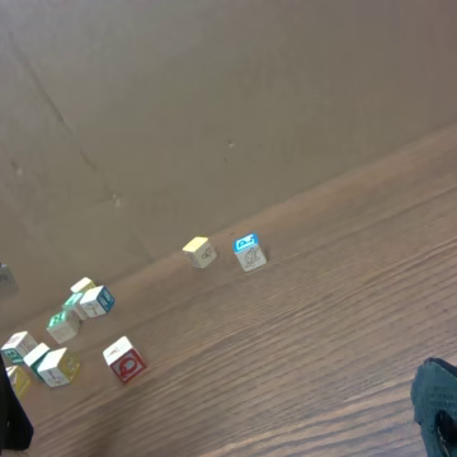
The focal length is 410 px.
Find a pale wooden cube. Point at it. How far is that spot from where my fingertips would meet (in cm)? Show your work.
Where the fingertips would meet: at (217, 377), depth: about 9.5 cm
Pale wooden cube: at (60, 366), depth: about 46.8 cm
Forward = object depth - fingertip depth = 46.8 - 9.5 = 37.3 cm
Right of the fingertips: about -18.0 cm
Down from the fingertips: about 12.4 cm
Straight-line distance = sqrt(forward^2 + right^2 + down^2) = sqrt(37.3^2 + (-18.0)^2 + 12.4^2) = 43.2 cm
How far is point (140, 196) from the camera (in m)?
0.624
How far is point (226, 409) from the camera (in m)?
0.335
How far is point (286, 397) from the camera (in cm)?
31.7
